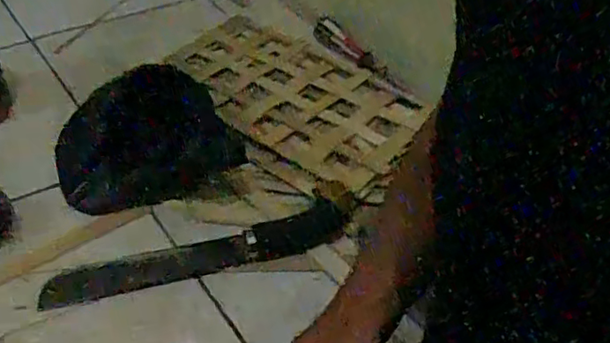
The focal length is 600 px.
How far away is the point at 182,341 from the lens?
521 mm

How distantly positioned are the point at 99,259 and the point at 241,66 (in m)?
0.361

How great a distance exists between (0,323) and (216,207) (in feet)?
0.813

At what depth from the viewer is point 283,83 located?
2.693 ft

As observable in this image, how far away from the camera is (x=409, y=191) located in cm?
42.3

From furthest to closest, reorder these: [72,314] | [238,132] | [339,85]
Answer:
[339,85] > [238,132] > [72,314]

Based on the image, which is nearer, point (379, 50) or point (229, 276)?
point (229, 276)

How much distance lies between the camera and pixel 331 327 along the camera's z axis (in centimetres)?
47.3

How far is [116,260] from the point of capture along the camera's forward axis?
56.5 centimetres

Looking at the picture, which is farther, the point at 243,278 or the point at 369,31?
the point at 369,31

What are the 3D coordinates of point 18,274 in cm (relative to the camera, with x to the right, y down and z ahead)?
(-27.2, 9.8, 53.4)

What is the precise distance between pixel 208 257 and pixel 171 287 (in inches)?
1.91

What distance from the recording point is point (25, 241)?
1.813ft

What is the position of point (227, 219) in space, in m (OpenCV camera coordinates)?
(-0.083, 0.052, 0.634)

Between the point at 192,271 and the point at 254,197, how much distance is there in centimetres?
12.3

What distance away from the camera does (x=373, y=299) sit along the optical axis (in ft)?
1.508

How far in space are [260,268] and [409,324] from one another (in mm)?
180

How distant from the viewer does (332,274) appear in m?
0.593

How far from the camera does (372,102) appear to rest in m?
0.786

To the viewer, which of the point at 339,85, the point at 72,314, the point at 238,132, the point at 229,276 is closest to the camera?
the point at 72,314

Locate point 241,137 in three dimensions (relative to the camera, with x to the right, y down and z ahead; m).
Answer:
(-0.075, -0.041, 0.700)

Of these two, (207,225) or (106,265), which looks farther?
(207,225)

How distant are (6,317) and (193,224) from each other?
0.677ft
